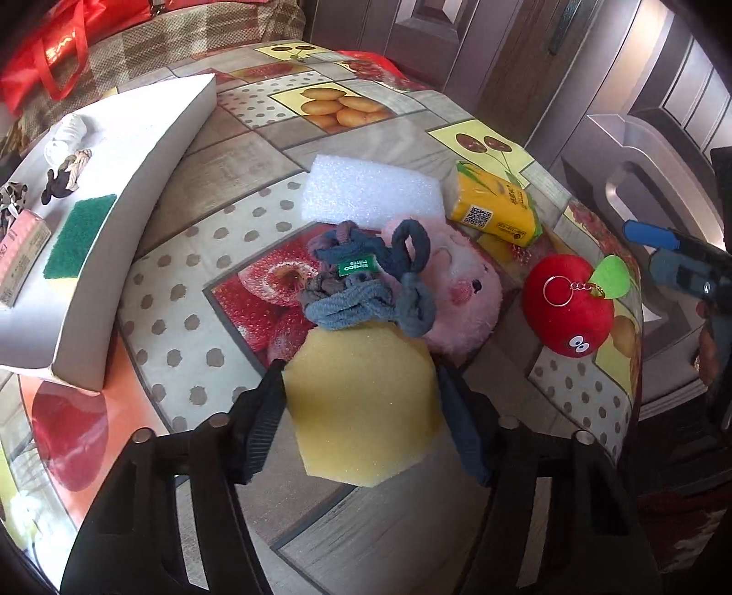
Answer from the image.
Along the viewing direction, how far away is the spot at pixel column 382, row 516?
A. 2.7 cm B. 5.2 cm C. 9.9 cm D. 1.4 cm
C.
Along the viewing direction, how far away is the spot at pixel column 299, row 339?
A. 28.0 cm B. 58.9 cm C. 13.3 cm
C.
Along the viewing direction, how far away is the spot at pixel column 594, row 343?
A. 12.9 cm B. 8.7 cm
A.
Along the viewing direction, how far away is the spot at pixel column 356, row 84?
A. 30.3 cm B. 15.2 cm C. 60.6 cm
A.
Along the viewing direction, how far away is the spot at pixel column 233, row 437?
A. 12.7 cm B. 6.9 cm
B.
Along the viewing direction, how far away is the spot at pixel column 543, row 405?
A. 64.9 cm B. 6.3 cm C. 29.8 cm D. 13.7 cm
D.
